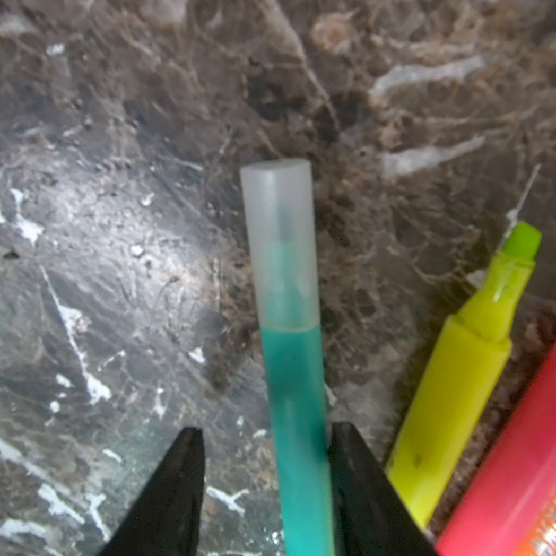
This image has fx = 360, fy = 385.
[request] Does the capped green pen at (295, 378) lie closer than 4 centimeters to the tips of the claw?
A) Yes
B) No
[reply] A)
